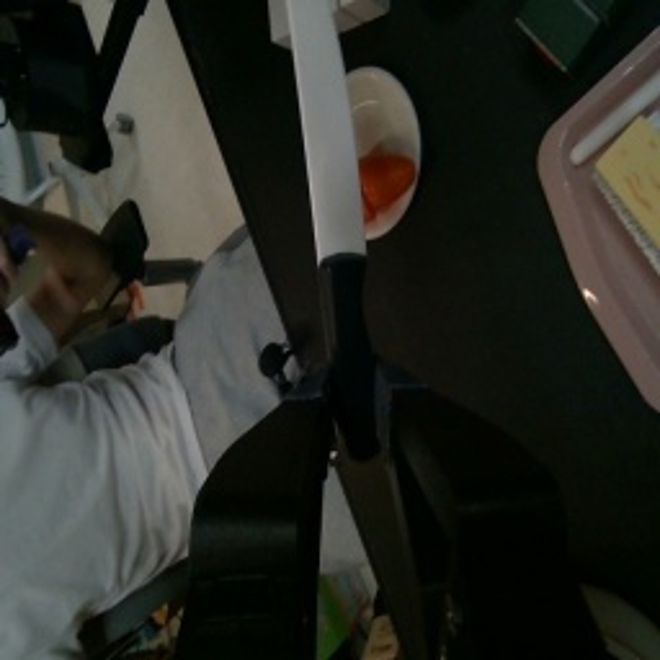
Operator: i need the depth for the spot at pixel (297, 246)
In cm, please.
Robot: The depth is 41.0cm.
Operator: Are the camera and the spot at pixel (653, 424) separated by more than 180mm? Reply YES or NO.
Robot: YES.
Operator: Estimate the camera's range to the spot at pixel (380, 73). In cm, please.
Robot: About 32.1cm from the camera.
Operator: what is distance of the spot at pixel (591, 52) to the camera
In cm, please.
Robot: 23.5cm from the camera.
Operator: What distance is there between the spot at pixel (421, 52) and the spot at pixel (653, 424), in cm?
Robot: roughly 24.9cm
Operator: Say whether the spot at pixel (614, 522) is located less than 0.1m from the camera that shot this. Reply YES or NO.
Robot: NO.
